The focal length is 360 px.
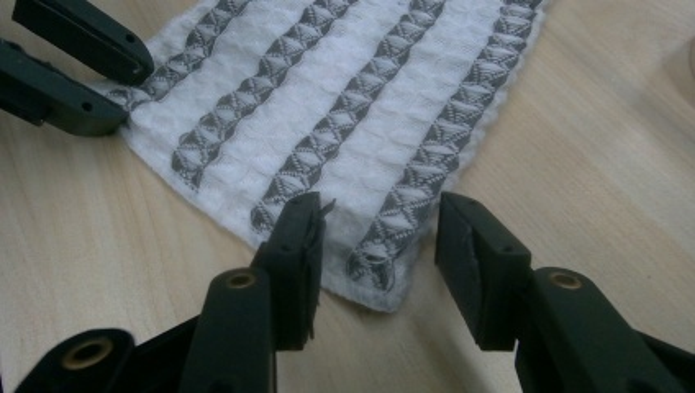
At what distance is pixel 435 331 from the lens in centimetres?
10.0

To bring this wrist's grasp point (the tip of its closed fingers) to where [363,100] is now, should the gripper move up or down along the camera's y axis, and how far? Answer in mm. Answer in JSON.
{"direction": "up", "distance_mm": 43}

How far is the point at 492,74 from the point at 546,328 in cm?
9.8

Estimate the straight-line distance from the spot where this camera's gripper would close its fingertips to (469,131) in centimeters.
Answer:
4.4

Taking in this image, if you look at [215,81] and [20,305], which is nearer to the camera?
[20,305]

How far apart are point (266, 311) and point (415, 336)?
2.21 inches

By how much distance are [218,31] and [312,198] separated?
95 mm

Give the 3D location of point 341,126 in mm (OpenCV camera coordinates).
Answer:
(-1, -24, 121)

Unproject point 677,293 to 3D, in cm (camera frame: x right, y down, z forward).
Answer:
(9.6, 2.8, 10.2)

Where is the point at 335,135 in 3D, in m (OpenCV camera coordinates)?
(-0.004, -0.021, 0.120)

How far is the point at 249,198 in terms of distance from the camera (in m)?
0.110

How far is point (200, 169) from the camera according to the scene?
11.7 centimetres

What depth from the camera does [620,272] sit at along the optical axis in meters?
0.105

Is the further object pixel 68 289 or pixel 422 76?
pixel 422 76

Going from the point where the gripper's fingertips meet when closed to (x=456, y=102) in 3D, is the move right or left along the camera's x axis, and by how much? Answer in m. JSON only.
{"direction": "right", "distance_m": 0.029}

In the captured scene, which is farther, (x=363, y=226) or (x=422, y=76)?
(x=422, y=76)

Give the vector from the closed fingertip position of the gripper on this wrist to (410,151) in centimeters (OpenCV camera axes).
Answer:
(1.1, -2.3, 0.1)

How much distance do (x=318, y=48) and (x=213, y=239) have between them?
83 millimetres

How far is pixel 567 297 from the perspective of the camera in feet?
0.197

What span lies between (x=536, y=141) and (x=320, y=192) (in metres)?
0.079

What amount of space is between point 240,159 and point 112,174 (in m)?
0.047

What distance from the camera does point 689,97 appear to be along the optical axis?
130 mm

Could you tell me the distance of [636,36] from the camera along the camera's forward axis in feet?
0.470

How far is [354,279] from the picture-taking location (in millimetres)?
94

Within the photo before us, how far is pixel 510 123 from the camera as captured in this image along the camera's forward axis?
12.7 cm
